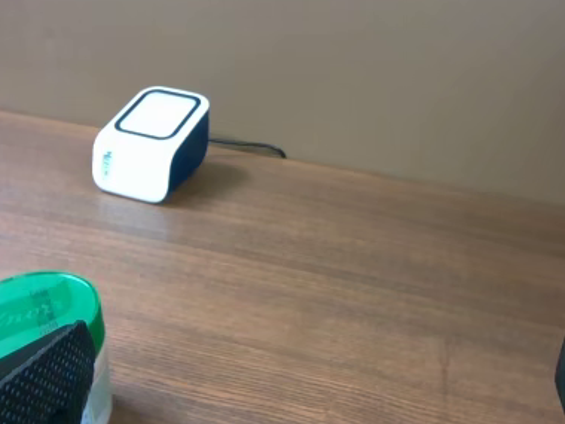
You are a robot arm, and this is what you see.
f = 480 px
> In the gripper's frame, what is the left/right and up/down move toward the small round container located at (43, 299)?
14.1 cm to the left; 8.6 cm down
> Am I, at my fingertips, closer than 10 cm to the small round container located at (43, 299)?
nope
